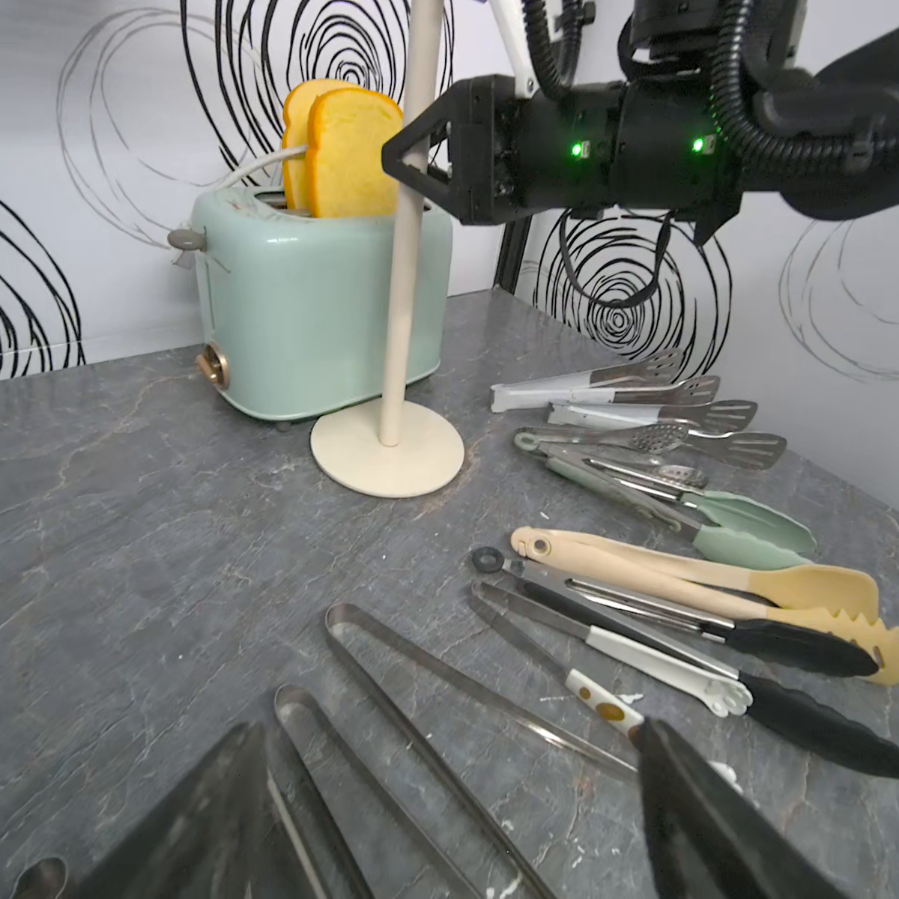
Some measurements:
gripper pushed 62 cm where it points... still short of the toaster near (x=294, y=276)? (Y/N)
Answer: N
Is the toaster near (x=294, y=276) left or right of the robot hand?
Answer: left
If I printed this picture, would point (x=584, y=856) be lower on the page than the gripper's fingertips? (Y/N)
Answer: Y
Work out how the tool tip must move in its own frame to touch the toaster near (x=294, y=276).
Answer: 11.4 cm to the left, then 3.0 cm up, then 33.2 cm forward
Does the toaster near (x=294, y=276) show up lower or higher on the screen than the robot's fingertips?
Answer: higher
